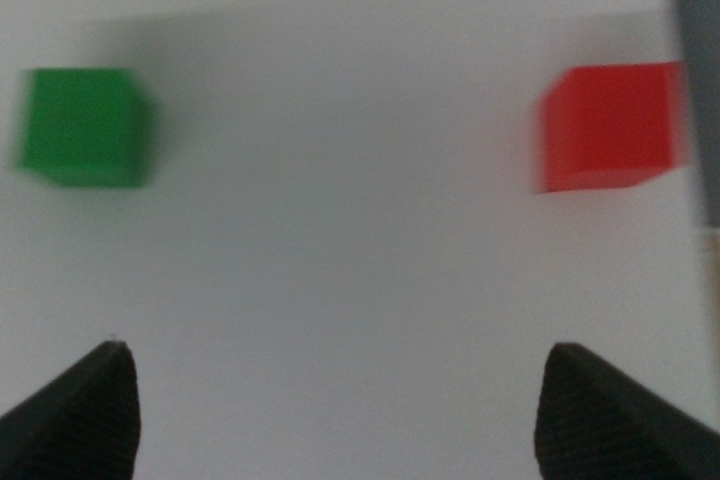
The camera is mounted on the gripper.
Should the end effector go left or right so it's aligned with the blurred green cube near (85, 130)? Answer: Left
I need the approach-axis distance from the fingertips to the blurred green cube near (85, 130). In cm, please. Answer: 21.3 centimeters
